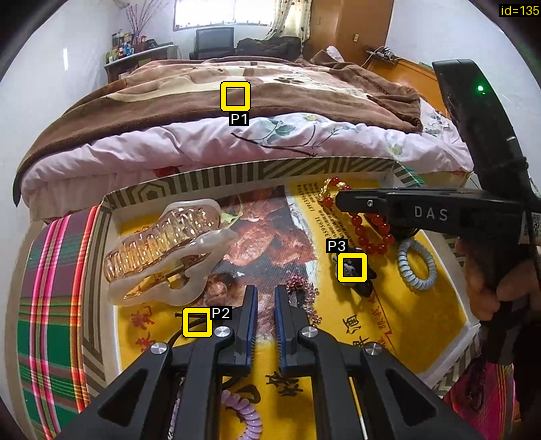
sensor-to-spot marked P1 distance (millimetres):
504
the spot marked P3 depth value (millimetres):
137
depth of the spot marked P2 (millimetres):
118
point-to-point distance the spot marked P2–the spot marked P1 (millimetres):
606
